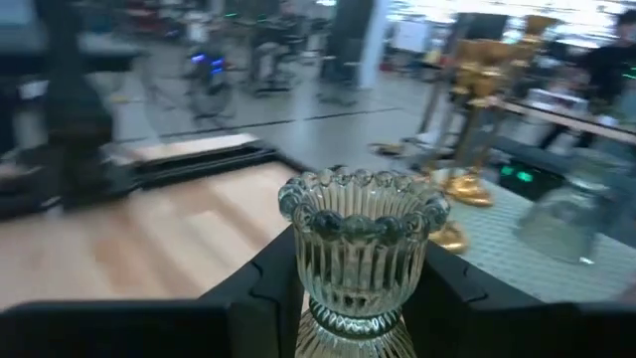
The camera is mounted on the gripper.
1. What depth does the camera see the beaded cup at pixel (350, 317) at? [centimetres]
Depth: 7.7 cm.
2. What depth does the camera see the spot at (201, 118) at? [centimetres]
Depth: 358.4 cm.
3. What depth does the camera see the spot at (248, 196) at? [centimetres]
Depth: 59.6 cm.
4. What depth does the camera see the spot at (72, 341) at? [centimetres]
Depth: 3.6 cm.
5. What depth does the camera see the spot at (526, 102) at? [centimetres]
Depth: 289.5 cm.
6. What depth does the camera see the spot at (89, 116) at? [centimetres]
Depth: 44.3 cm.
